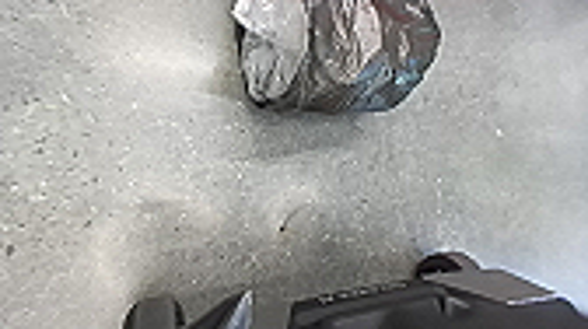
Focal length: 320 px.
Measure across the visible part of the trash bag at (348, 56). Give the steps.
Physical size ~ 33.5 cm
Edge pixels: (243, 56), (432, 56)
Apparent size = 432 - 243 = 189 px
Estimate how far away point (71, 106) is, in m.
0.504
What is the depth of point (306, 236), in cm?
64.1
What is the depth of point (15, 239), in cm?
46.1
